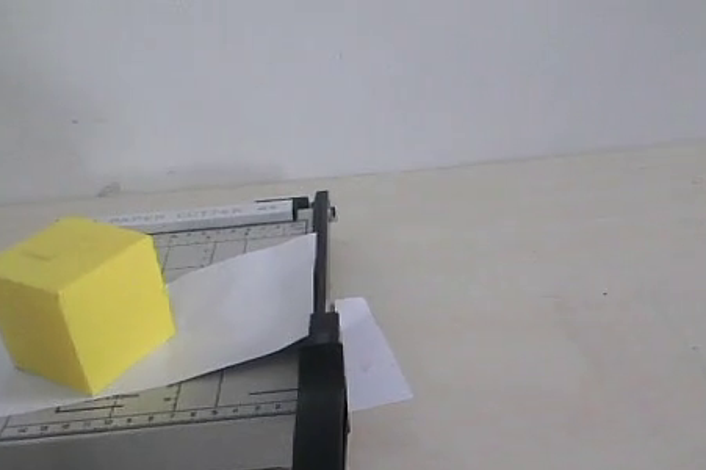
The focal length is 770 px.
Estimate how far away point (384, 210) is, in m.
0.613
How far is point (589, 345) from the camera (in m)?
0.447
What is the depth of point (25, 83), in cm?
62.9
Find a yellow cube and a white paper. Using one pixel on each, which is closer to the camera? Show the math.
Yellow cube: pixel (79, 304), depth: about 36.4 cm
White paper: pixel (241, 306), depth: about 43.6 cm
Compare the depths: 36.4 < 43.6
Answer: yellow cube
